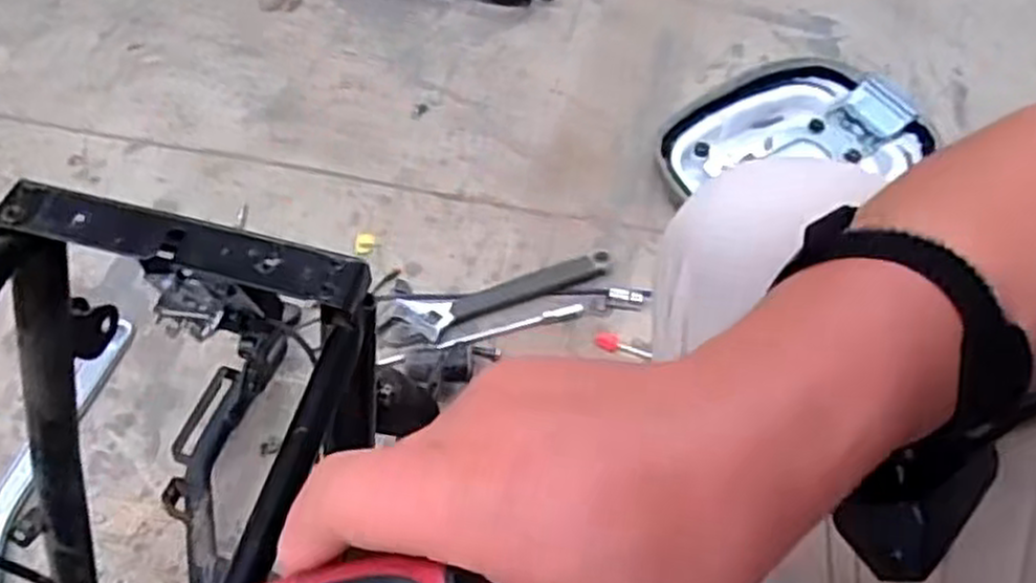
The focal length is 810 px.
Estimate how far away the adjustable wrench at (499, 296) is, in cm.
94.2
